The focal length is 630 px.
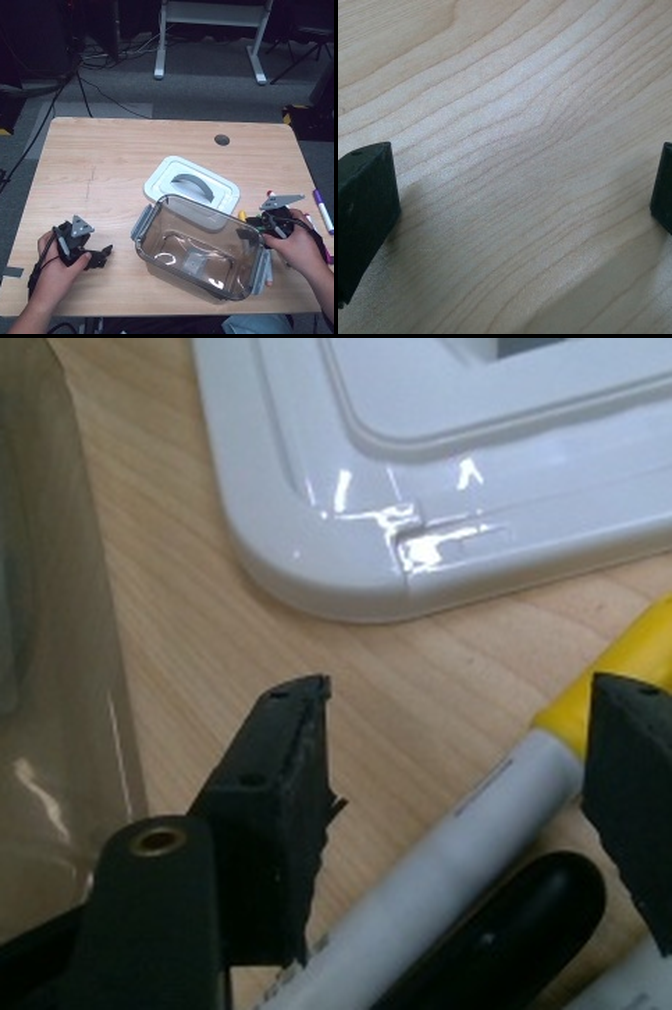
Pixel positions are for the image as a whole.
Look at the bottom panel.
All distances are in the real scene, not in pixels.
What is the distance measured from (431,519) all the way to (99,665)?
3.40 inches

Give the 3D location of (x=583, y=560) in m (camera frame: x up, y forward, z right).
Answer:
(0.026, 0.141, 0.057)

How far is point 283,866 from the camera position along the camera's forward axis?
0.230ft

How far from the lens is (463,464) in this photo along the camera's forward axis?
0.499 ft

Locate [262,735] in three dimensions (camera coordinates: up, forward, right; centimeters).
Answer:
(-0.8, 8.3, -0.9)

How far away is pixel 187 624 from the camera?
159mm

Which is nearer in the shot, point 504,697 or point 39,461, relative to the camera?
point 504,697

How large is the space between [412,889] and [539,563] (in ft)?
0.25

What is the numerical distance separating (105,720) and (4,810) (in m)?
0.03

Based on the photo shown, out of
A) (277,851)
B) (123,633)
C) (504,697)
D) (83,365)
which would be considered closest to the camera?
(277,851)

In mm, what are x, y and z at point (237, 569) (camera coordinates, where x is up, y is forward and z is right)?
(26, 163, -24)

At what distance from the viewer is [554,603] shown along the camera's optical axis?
14.1 centimetres

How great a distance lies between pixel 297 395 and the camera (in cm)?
17.0

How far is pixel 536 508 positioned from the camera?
143 millimetres

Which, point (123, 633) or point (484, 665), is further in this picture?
point (123, 633)

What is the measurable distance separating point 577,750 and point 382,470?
8.3cm

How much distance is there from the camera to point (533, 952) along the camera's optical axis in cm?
10.4

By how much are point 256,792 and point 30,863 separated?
0.311 feet

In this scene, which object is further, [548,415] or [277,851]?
[548,415]

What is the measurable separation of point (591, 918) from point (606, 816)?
34 mm

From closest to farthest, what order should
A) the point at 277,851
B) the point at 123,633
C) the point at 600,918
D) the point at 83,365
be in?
1. the point at 277,851
2. the point at 600,918
3. the point at 123,633
4. the point at 83,365

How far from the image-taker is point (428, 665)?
0.14 meters

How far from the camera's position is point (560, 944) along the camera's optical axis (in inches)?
4.12
